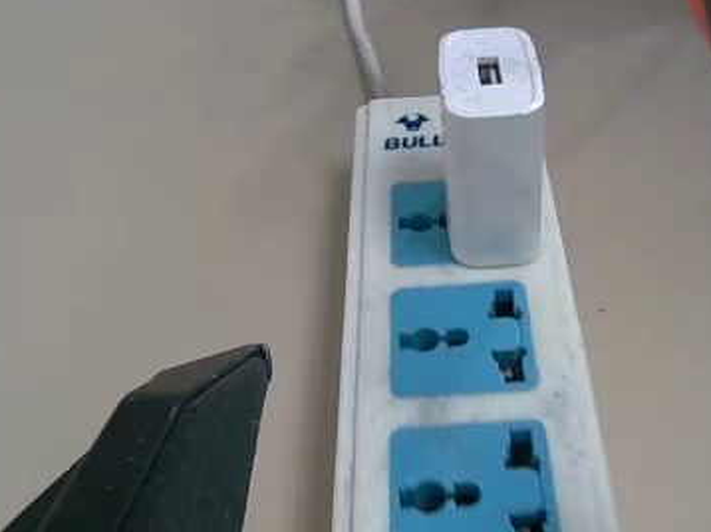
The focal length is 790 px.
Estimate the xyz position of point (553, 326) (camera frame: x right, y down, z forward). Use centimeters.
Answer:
(4.5, 1.4, 17.6)

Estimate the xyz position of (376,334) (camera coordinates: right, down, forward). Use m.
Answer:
(0.005, 0.016, 0.183)

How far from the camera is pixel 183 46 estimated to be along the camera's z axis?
35.4 centimetres

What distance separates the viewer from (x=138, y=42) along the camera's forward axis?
36.0 cm

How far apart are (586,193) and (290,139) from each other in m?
0.110

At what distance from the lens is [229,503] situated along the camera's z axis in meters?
0.088

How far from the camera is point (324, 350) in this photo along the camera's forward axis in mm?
223

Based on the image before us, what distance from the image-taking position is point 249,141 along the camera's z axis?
29.9cm

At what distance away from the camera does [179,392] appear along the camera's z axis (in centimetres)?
8.2

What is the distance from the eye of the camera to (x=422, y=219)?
0.212 m

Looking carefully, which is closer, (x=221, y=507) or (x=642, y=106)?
(x=221, y=507)

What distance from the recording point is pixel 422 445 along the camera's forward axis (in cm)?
15.9

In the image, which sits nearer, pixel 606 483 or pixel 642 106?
pixel 606 483

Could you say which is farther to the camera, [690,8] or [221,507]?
[690,8]

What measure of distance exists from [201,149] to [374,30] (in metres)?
0.099

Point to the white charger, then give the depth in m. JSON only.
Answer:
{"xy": [491, 143], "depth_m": 0.172}

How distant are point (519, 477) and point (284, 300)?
0.108 meters

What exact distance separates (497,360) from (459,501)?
35 millimetres
